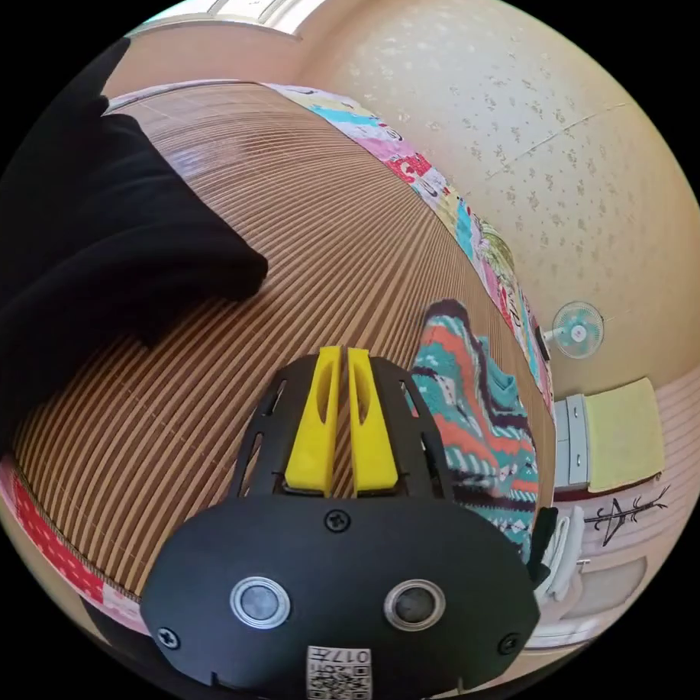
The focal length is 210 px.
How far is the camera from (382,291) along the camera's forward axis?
32.3 centimetres

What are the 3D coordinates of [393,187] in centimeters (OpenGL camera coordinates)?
(12.9, 48.0, -52.5)

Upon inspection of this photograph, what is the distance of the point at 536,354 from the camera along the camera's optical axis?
1.098 meters

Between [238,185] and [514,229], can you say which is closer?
[238,185]

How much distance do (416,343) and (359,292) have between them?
120mm

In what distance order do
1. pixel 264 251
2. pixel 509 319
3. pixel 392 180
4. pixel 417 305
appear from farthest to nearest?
pixel 509 319
pixel 392 180
pixel 417 305
pixel 264 251

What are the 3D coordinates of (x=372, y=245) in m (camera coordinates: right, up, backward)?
(0.039, 0.184, -0.353)

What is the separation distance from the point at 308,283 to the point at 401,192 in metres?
0.533

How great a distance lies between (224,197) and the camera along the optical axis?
212 millimetres

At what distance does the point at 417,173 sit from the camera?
780 mm

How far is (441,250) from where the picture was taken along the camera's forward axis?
0.549 meters

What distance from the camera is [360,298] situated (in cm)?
29.0

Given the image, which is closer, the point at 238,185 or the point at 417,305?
the point at 238,185

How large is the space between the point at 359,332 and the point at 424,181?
987 mm

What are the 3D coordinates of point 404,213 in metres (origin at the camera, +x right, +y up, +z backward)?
(0.146, 0.361, -0.495)

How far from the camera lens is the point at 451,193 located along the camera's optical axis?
1.054 m

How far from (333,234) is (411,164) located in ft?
3.047

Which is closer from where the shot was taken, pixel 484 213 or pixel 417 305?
pixel 417 305

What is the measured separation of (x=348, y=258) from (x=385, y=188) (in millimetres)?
365

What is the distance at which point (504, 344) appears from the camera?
26.89 inches

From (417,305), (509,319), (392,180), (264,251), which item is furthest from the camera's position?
(509,319)

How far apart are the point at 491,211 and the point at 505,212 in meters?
0.103

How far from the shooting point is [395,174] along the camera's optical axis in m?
0.591
